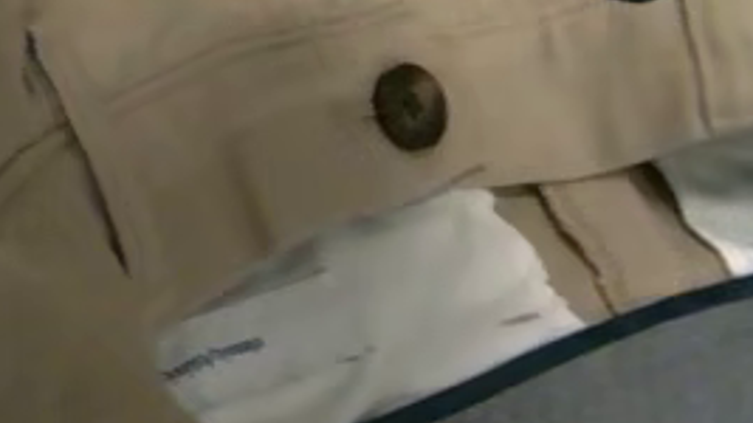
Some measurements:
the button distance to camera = 9 inches
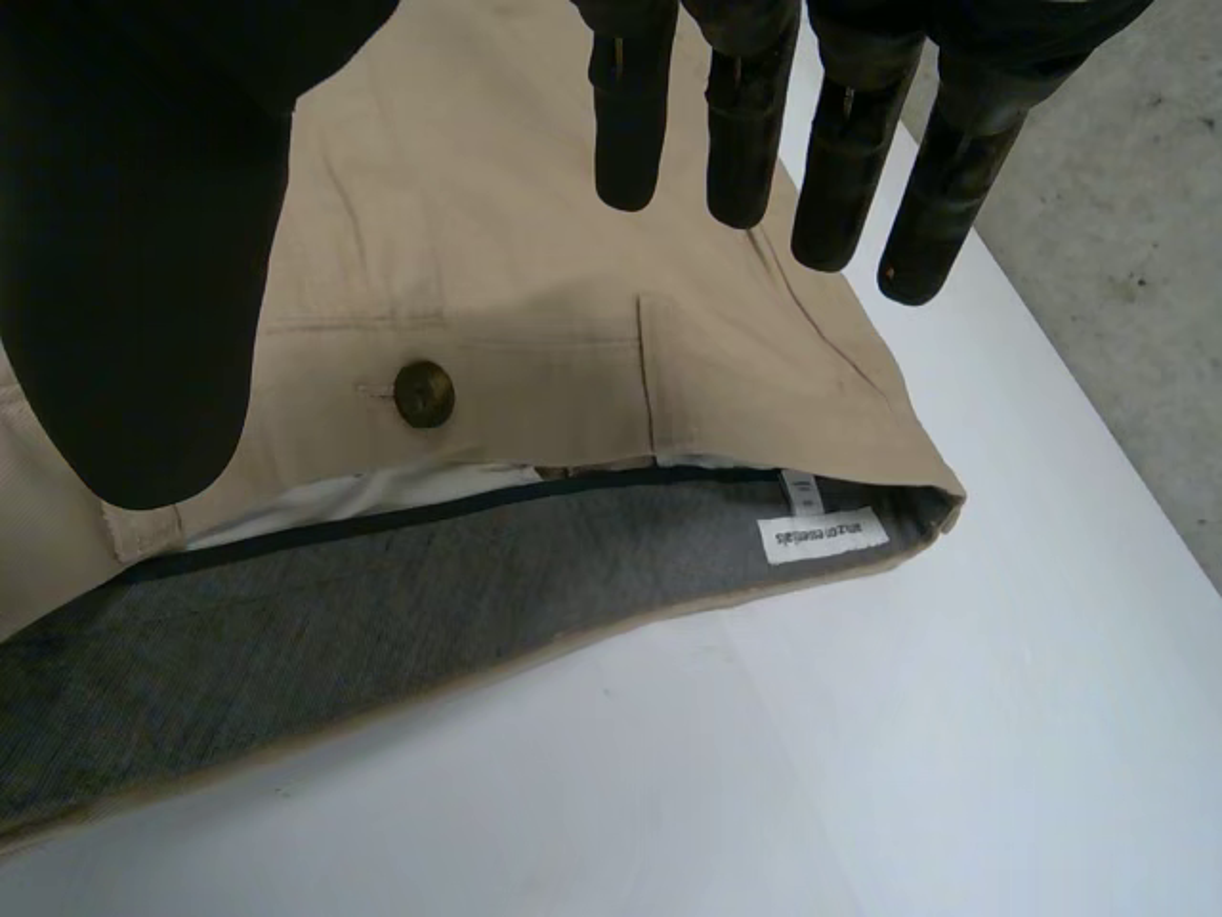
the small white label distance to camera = 12 inches
